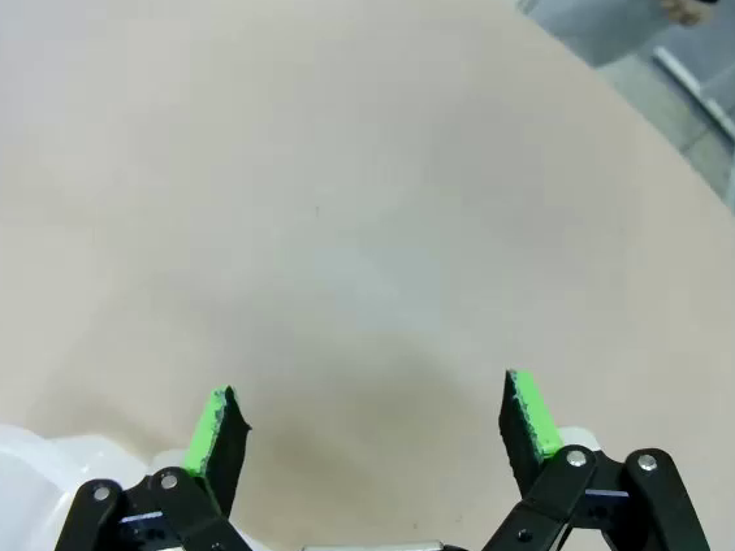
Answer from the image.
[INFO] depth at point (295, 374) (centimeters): 24
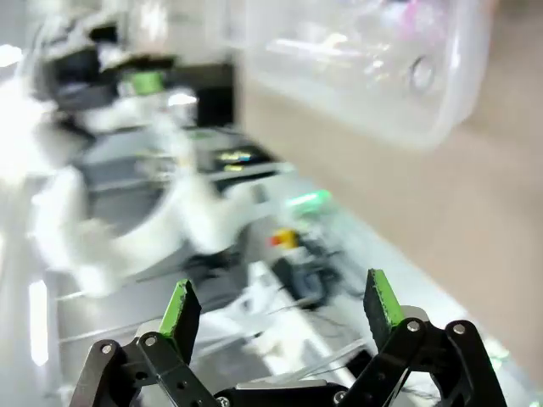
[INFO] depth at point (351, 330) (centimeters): 89
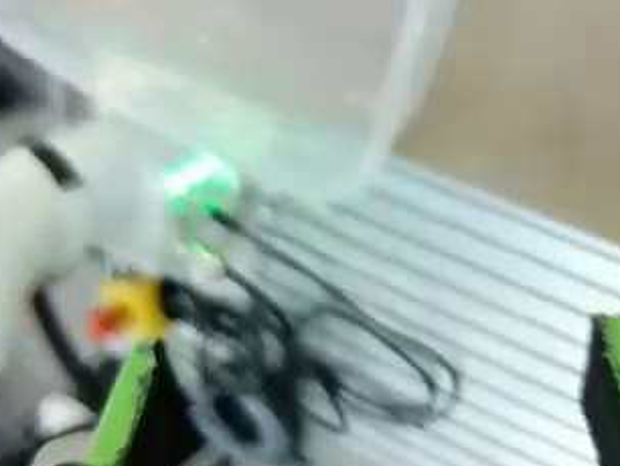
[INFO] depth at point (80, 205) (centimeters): 58
